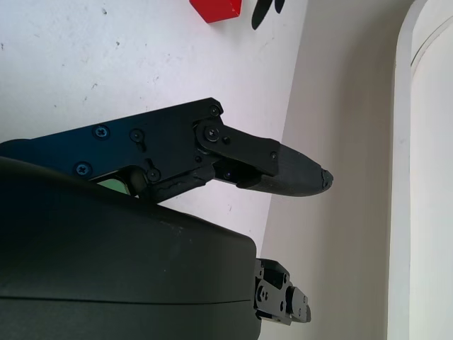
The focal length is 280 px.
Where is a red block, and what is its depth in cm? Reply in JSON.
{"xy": [213, 10], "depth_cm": 35.7}
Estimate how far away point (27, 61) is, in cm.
18.8
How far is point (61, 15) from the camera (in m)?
0.207
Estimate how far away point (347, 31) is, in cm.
81.7
